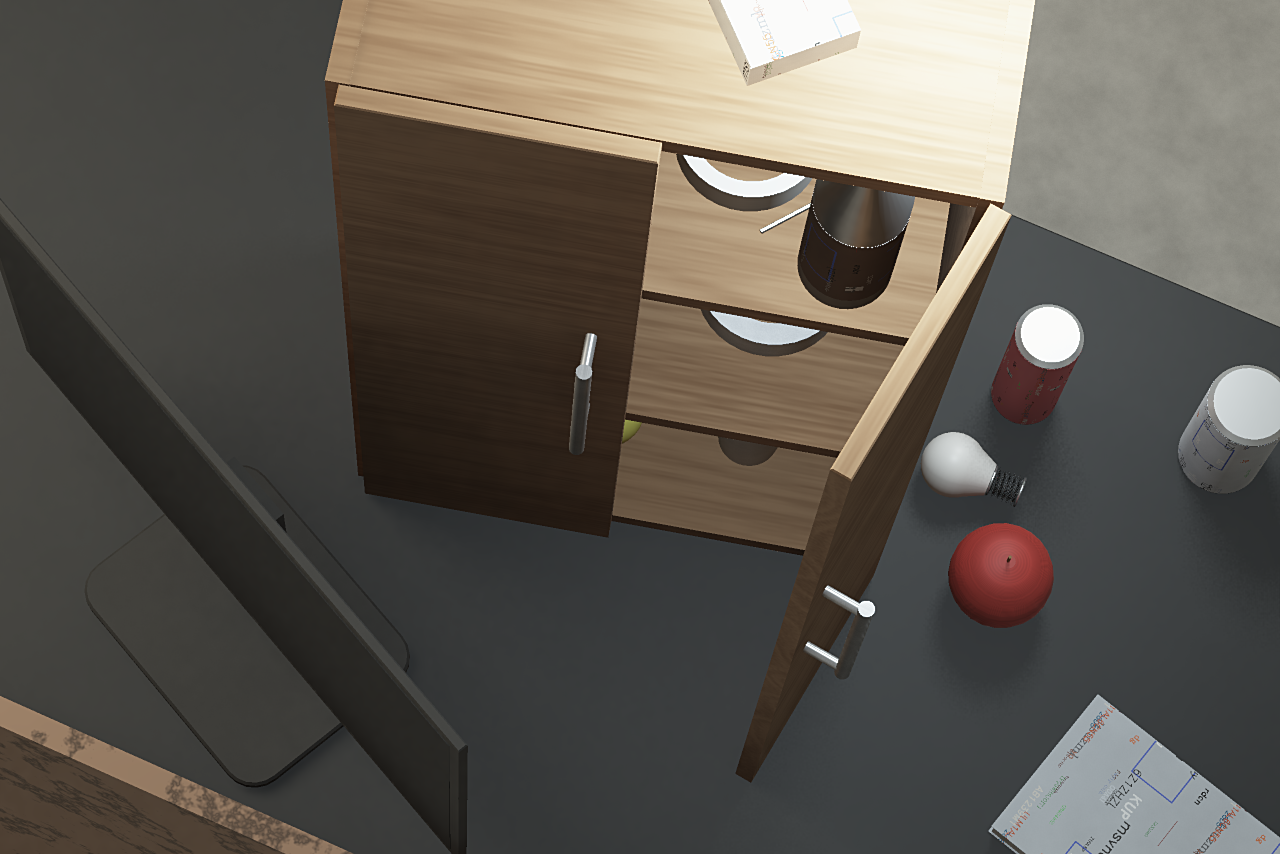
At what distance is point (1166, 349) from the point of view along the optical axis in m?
2.767

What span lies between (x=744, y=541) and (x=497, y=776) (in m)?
0.268

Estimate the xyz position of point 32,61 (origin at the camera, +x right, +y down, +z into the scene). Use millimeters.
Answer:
(-495, -298, 2803)

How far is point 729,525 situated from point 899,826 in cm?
26.8

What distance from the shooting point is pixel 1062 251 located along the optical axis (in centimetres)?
279.1

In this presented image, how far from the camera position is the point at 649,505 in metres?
2.685

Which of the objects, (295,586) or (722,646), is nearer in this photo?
(295,586)

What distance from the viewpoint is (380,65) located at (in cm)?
202.8

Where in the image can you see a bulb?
(966, 470)

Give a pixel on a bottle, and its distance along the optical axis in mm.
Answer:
(851, 243), 2141 mm

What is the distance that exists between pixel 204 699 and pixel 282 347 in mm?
296

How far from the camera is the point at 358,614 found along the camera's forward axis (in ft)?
8.687

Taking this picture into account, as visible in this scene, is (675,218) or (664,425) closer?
(675,218)

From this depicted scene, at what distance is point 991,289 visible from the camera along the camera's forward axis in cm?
277.7

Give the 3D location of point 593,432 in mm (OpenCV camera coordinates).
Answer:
(-33, 4, 2467)

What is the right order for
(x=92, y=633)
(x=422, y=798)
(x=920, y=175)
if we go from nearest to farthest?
(x=920, y=175), (x=422, y=798), (x=92, y=633)

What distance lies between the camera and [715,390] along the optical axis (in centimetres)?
246.9

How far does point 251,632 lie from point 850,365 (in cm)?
51.8

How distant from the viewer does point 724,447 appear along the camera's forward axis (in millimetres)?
2682
